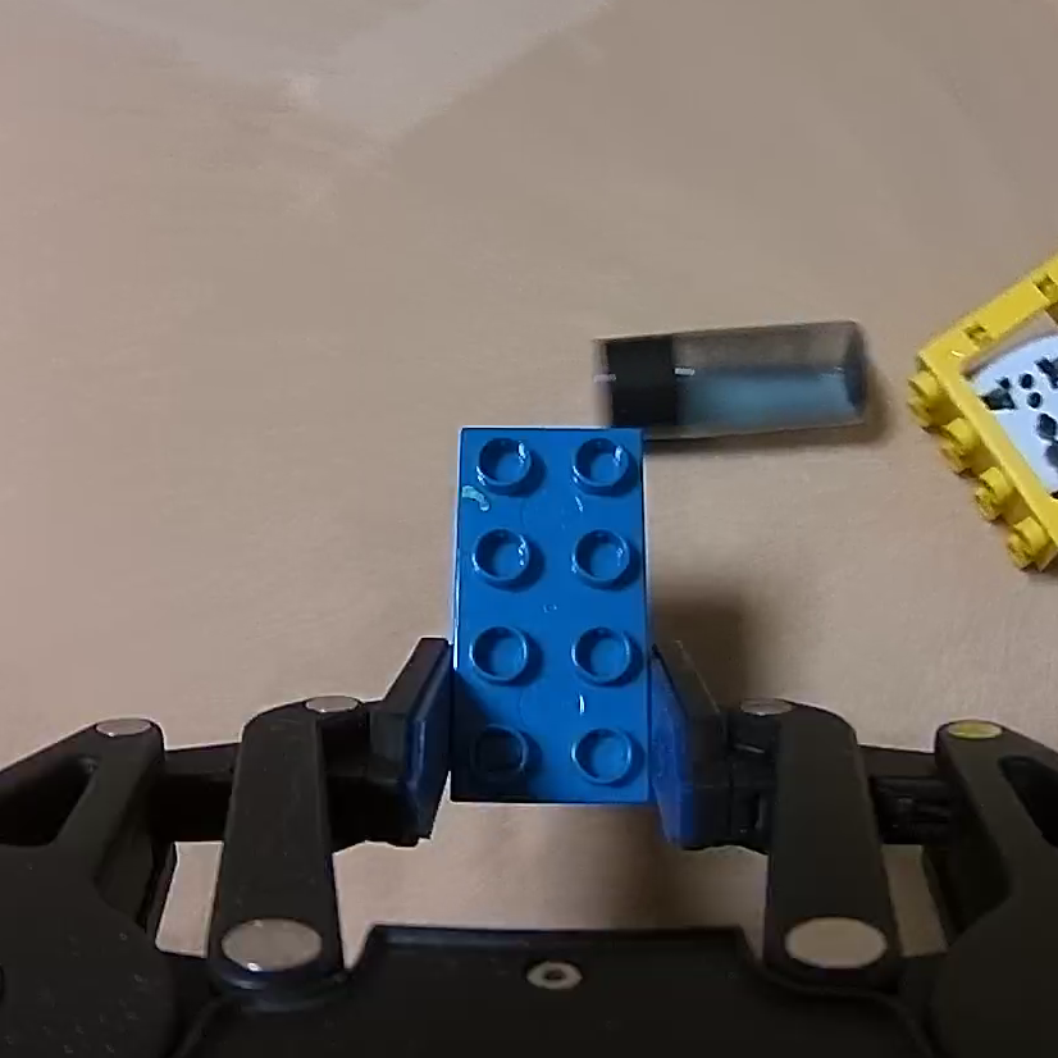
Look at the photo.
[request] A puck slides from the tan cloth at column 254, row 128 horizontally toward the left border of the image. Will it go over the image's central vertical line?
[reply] no
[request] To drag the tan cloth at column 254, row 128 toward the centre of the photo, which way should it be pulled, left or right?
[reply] right
